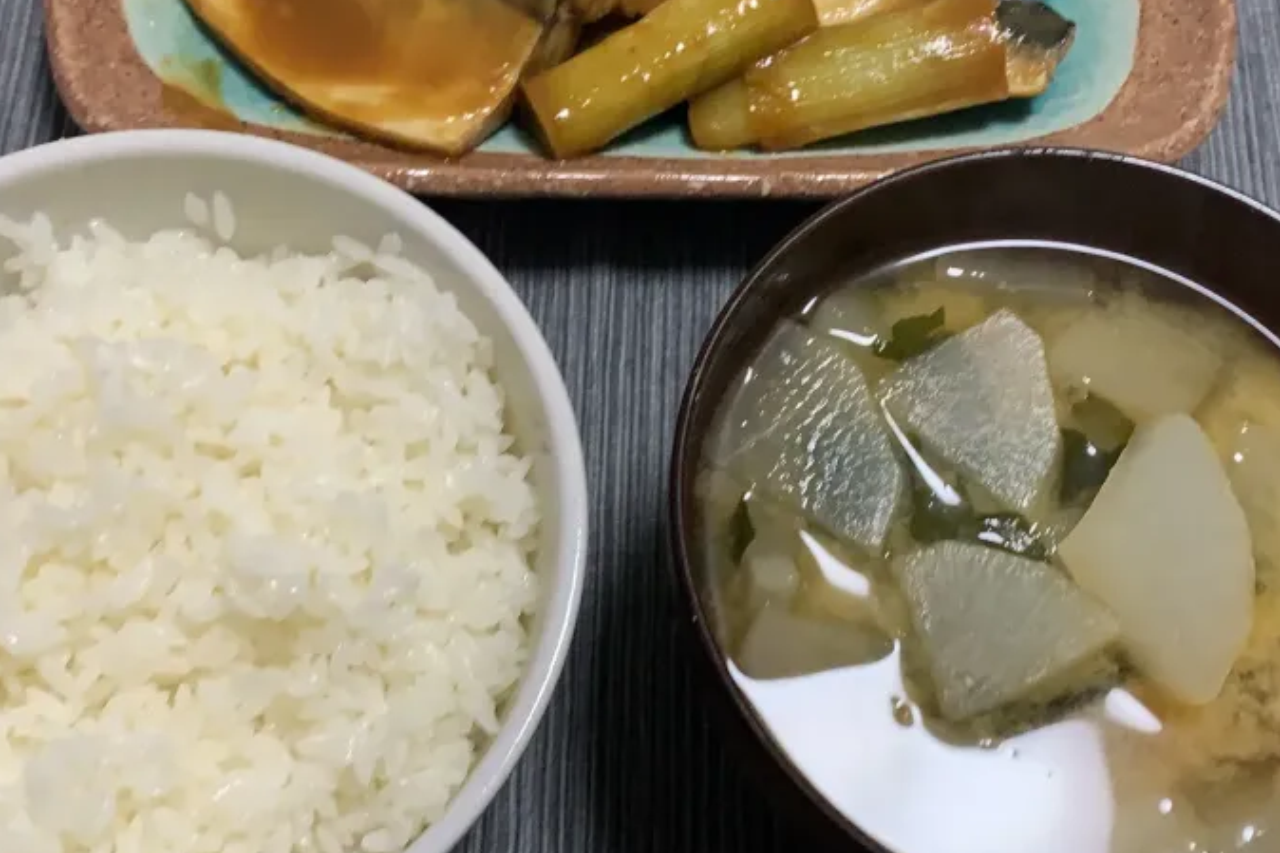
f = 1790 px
Operator: Give me the width of the charred leek piece at pixel x=863, y=76, please. [metres] Return JSON.
Robot: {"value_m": 0.016}
Operator: Whats the length of the charred leek piece at pixel x=863, y=76
[metres] Return JSON.
Robot: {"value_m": 0.051}
Operator: How far from the camera would you say the steamed white rice is in metres? Return JSON.
Robot: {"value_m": 0.220}
